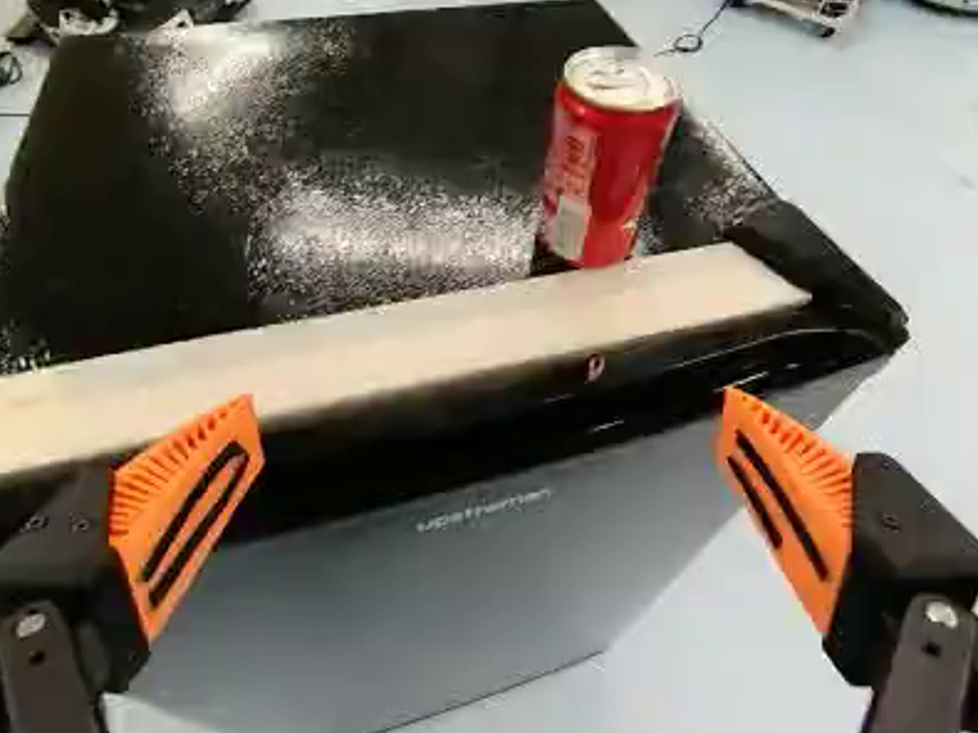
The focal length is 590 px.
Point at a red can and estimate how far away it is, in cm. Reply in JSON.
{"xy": [617, 107], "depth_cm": 25.6}
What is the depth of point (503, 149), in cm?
40.0
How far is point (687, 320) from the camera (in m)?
0.309
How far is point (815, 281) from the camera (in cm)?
32.4
